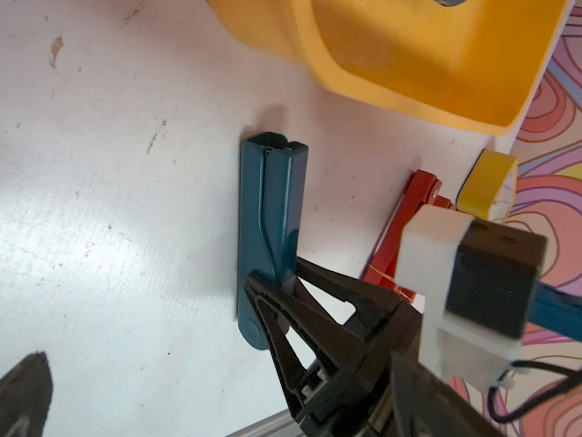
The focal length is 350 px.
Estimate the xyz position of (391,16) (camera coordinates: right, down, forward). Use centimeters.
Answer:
(7.2, -14.1, 26.7)

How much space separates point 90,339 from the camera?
6.80 inches

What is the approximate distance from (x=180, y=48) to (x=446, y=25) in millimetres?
284

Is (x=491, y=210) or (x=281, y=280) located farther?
(x=491, y=210)

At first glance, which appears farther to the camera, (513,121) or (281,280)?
(513,121)

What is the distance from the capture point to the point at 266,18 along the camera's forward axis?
0.115 metres

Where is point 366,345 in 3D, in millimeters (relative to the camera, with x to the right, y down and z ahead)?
(36, 60, 203)

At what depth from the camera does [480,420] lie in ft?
0.274

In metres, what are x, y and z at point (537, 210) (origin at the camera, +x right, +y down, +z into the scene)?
(0.436, -0.022, 0.758)

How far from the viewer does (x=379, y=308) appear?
22.9 cm

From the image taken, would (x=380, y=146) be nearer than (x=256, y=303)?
No

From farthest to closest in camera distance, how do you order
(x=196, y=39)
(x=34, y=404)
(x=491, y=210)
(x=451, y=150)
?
(x=491, y=210), (x=451, y=150), (x=196, y=39), (x=34, y=404)

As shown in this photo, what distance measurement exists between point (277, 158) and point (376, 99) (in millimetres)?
61

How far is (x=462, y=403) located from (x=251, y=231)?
0.149m

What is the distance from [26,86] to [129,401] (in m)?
0.183

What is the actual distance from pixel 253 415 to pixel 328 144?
0.241 m

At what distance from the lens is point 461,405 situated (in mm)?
87

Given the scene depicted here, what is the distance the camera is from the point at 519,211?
772 mm

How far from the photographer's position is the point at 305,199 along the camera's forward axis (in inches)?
10.90

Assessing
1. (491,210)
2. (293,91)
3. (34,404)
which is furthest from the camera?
(491,210)

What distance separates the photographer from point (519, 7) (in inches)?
13.84

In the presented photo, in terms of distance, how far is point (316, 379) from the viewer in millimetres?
219

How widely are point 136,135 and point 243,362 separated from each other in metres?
0.209
